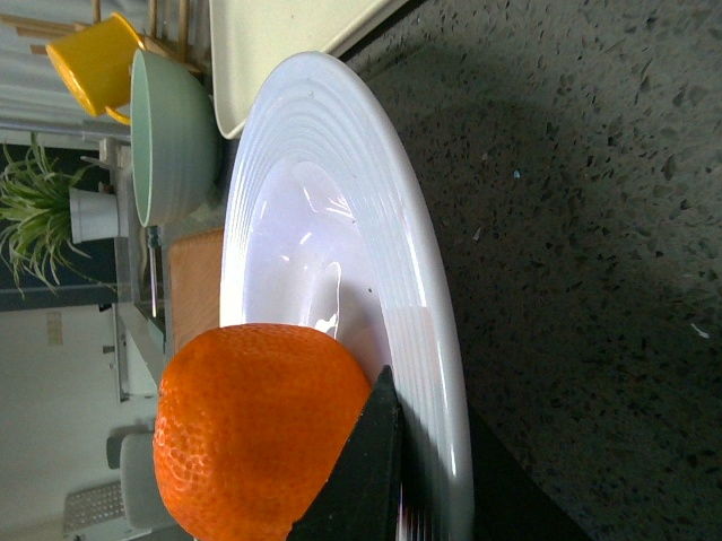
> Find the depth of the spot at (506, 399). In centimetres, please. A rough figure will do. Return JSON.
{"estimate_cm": 12}
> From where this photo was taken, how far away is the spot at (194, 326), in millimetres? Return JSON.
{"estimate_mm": 416}
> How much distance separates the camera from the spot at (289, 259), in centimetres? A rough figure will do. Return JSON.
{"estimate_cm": 20}
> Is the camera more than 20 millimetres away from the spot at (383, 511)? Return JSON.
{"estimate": true}
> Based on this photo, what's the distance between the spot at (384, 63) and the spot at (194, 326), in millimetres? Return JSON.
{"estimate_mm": 326}
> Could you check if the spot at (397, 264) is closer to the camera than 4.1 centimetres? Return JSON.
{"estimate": false}
